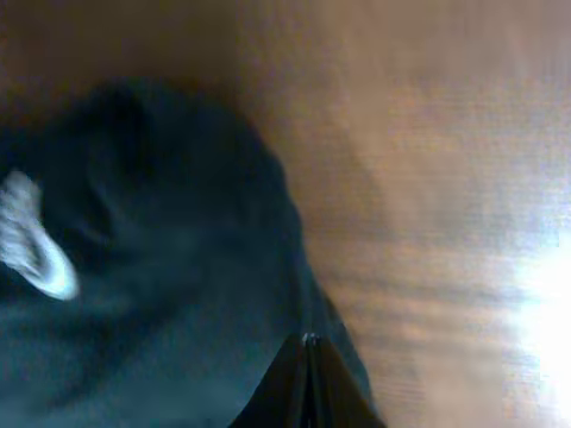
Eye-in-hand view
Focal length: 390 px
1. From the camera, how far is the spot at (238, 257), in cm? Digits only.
12.2
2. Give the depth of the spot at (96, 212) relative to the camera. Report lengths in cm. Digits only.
11.7
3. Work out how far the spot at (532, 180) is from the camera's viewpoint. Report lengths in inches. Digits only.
4.0
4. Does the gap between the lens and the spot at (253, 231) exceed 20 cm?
No.
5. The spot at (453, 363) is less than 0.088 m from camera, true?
No.
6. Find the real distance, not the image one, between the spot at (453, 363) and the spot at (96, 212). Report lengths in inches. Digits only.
4.9
